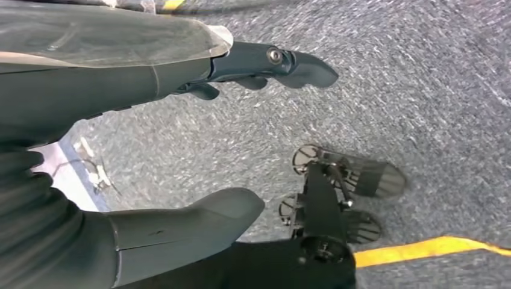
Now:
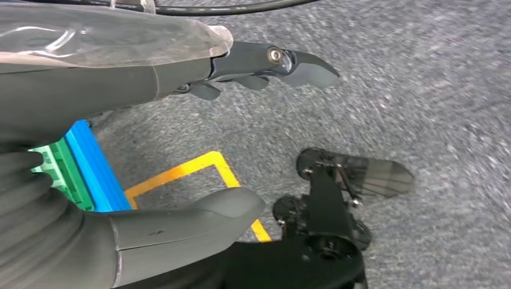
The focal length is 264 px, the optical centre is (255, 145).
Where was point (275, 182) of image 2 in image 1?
[271, 179]
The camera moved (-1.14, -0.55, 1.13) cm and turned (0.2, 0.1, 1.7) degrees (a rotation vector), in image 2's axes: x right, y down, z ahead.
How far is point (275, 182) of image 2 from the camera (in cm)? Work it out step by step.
In image 1: (271, 179)
Lens distortion: small
With the camera's turn undone = (271, 179) rotated by (-0.2, -0.1, -1.7) degrees = (272, 179)
Disparity in x = 272 - 275 = -3 px, too small to triangulate
Depth by eye: about 86.9 cm
